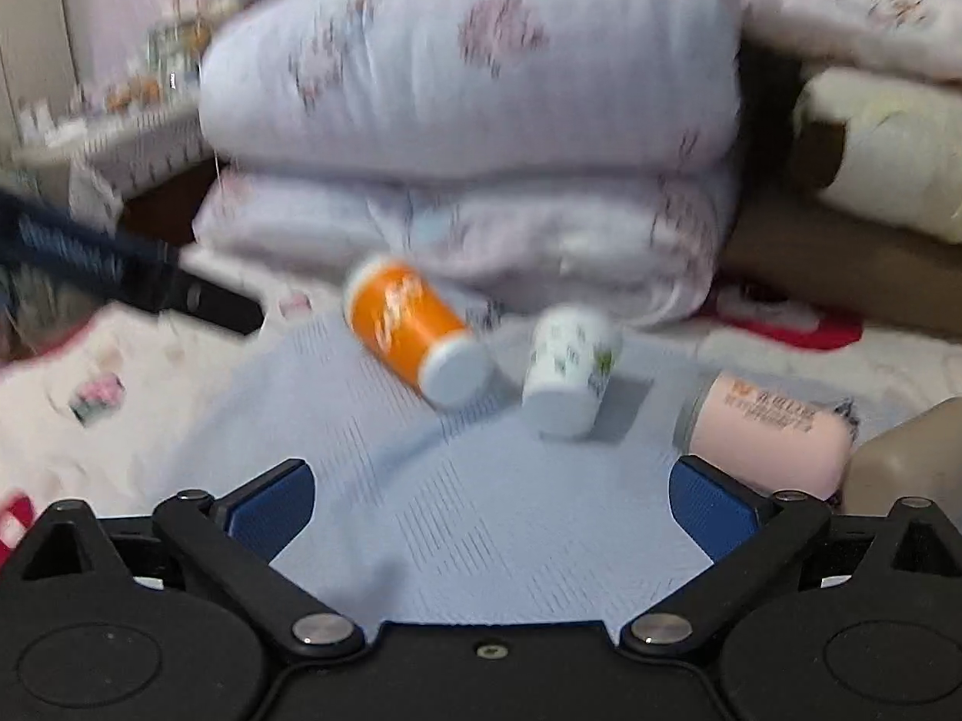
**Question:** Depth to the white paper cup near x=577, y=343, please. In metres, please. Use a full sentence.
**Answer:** The camera is separated from the white paper cup near x=577, y=343 by 0.409 metres.

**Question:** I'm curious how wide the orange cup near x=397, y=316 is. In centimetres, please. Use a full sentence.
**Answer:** A gripper closing on the orange cup near x=397, y=316 needs an opening of about 6.7 centimetres.

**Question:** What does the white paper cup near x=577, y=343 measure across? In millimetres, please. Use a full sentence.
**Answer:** To grasp the white paper cup near x=577, y=343, the gripper must open about 58 millimetres.

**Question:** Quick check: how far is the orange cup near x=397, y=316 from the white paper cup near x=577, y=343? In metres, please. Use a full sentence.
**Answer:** Going straight from the orange cup near x=397, y=316 to the white paper cup near x=577, y=343 covers 0.143 metres.

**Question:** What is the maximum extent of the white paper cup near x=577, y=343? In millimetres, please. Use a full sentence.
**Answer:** The longest visible dimension of the white paper cup near x=577, y=343 is 100 millimetres.

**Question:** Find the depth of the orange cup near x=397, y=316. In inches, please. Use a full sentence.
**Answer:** The orange cup near x=397, y=316 appears at a camera distance of 17.7 inches.

